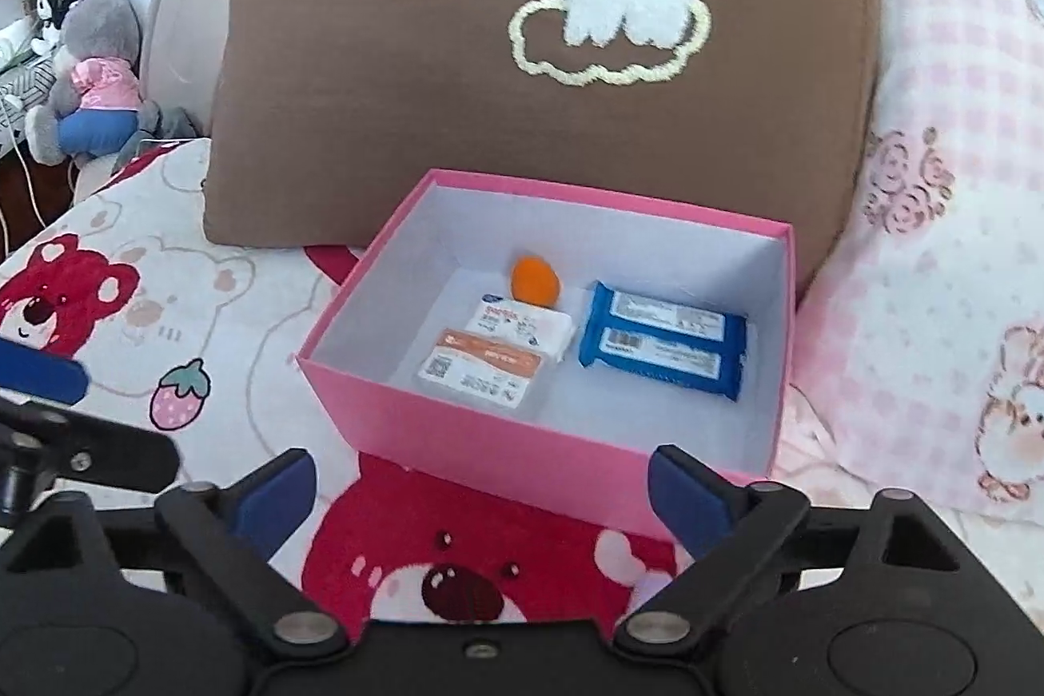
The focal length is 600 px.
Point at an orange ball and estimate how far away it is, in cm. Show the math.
Position in the image: (536, 279)
Edges: (511, 274), (560, 287)
Span in pixels = √((560 - 511)² + (287 - 274)²) = 51 px
Physical span ≈ 4.0 cm
Distance = focal length × physical span / span in pixels = 600 × 4.0 / 51 = 47.1 cm
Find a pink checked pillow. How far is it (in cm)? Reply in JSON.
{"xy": [990, 248], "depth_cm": 28.0}
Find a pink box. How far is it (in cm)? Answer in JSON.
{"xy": [456, 431], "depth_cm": 33.2}
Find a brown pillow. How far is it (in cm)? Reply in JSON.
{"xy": [543, 89], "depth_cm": 40.7}
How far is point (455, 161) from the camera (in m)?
0.46
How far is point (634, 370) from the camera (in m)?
0.42
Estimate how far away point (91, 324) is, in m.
0.53
